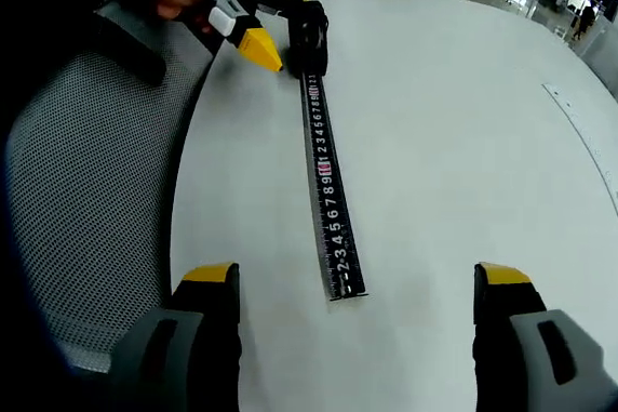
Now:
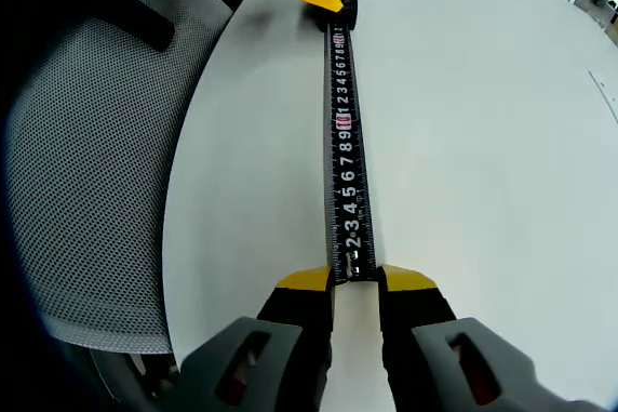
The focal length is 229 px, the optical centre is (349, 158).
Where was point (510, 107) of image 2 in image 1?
[464, 130]
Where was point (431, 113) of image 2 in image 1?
[395, 144]
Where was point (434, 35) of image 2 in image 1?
[395, 74]
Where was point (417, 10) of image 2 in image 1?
[380, 51]
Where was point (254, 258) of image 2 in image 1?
[259, 277]
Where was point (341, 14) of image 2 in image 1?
[314, 62]
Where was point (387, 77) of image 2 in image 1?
[356, 117]
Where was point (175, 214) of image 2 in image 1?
[181, 246]
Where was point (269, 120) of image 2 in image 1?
[260, 160]
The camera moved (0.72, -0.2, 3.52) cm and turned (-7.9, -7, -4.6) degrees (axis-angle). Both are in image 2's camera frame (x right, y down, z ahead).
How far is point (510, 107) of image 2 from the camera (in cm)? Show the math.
Same point in image 1: (464, 130)
Lens distortion: too large to triangulate
Depth by eye ≈ 17.3 cm
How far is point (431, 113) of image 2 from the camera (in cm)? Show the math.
Same point in image 1: (395, 144)
Lens distortion: small
Without the rotation = (395, 144) rotated by (7.9, 7, 4.6) degrees = (428, 116)
Disparity in x = 428 − 431 = -3 px, too small to triangulate
Depth by eye ≈ 17.2 cm
